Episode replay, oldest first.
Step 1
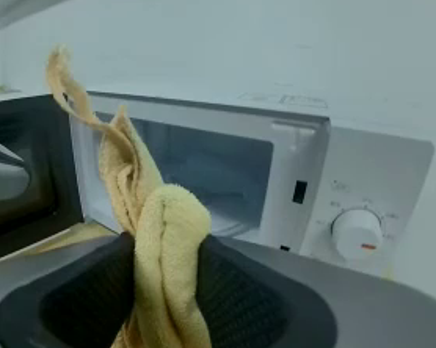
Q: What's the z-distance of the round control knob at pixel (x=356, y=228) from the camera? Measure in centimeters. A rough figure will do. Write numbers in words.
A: eighteen centimetres
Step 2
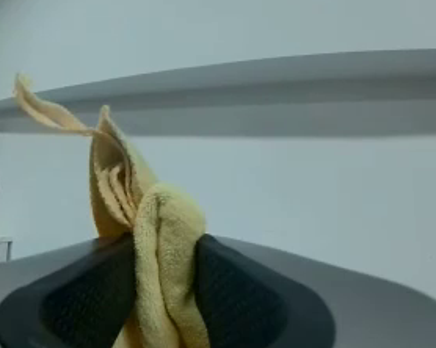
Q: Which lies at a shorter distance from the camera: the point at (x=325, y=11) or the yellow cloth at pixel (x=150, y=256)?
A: the yellow cloth at pixel (x=150, y=256)
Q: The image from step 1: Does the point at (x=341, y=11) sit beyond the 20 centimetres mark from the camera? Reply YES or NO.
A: YES
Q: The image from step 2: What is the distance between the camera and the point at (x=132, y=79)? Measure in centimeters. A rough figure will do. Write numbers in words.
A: sixty-four centimetres
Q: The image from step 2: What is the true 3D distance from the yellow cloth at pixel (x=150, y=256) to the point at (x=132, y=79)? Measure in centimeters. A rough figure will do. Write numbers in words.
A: sixty-six centimetres
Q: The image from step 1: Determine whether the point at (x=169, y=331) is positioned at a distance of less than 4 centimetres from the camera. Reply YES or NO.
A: NO
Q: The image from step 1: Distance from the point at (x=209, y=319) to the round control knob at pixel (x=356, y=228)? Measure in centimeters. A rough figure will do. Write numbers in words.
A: thirteen centimetres
